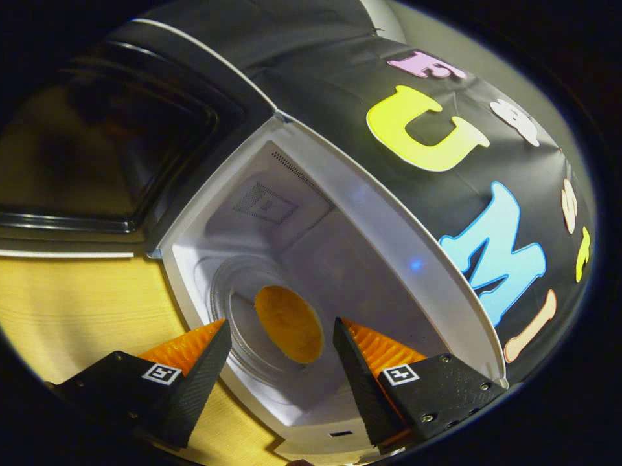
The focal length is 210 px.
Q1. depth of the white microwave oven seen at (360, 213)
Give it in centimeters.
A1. That's 12.5 cm.

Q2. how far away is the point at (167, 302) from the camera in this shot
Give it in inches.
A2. 7.1 in, roughly.

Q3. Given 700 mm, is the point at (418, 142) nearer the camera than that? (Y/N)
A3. Y.

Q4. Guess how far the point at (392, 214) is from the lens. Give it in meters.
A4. Close to 0.114 m.

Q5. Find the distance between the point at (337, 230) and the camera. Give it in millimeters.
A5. Estimated at 355 mm.

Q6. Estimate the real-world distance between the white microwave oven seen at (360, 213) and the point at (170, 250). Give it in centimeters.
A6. They're about 20.2 cm apart.

